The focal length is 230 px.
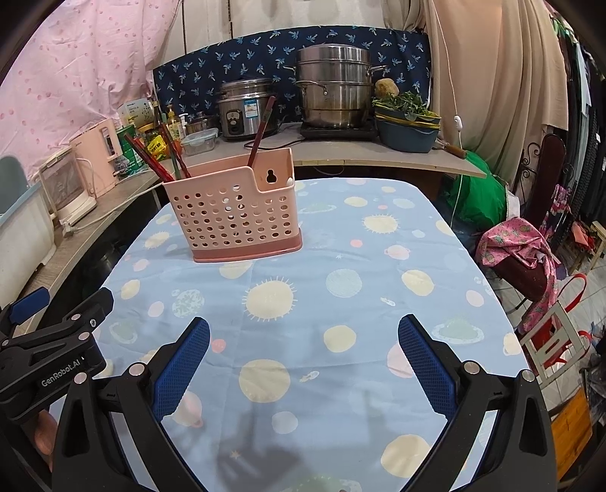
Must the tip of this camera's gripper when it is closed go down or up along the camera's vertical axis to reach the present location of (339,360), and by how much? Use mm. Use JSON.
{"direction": "down", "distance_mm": 74}

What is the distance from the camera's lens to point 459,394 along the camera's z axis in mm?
52

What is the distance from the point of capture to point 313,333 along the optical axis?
0.252m

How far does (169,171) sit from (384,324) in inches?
30.67

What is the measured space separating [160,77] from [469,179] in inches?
62.51

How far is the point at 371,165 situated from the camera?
0.628 metres

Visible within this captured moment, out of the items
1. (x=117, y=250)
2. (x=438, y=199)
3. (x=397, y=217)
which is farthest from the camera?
(x=438, y=199)

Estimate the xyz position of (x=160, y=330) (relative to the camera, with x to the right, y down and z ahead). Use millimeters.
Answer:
(-194, 104, 261)

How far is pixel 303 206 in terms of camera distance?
469mm

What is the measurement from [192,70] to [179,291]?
120.4 cm

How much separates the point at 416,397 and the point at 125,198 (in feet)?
2.377

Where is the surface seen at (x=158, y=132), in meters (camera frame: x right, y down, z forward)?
(-0.681, -0.569, 0.831)

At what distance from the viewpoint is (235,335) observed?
25.7 centimetres

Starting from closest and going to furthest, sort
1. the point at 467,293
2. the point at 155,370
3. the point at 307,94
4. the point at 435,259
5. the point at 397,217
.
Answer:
the point at 155,370
the point at 467,293
the point at 435,259
the point at 397,217
the point at 307,94

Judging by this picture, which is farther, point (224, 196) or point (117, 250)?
point (117, 250)

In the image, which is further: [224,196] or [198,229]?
[198,229]

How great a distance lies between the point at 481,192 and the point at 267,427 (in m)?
0.976

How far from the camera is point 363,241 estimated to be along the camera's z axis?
1.205ft

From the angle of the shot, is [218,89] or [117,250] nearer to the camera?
[117,250]

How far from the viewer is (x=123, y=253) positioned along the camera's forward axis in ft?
1.952

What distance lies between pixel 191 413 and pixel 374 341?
214 mm

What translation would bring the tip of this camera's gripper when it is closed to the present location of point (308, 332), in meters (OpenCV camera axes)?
(0.003, 0.052, 0.125)

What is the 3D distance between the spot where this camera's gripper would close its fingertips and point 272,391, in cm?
13.0

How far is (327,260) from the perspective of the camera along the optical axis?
0.342m

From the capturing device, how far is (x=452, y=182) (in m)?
0.757

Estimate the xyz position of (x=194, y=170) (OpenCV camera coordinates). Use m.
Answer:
(-0.174, -0.132, 0.323)

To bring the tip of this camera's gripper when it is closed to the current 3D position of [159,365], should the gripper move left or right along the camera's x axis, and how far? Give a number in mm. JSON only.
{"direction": "left", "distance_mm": 52}
